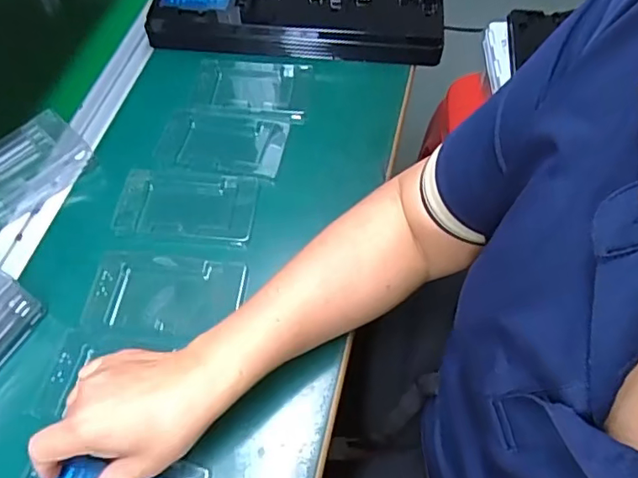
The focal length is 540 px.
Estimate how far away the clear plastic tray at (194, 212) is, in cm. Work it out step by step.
Opposite edges: (118, 200), (255, 212)
Physical span ≈ 13.1 cm
Apparent span = √((255 - 118)² + (212 - 200)²) = 138 px
Depth = focal length · physical span / apparent span = 540 · 13.1 / 138 = 51.3 cm
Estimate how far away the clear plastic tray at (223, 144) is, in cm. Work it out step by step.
Opposite edges: (161, 133), (286, 148)
Physical span ≈ 12.8 cm
Apparent span = √((286 - 161)² + (148 - 133)²) = 126 px
Depth = focal length · physical span / apparent span = 540 · 12.8 / 126 = 54.9 cm
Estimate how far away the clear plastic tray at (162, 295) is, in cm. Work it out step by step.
Opposite edges: (91, 286), (241, 300)
Physical span ≈ 13.0 cm
Apparent span = √((241 - 91)² + (300 - 286)²) = 151 px
Depth = focal length · physical span / apparent span = 540 · 13.0 / 151 = 46.5 cm
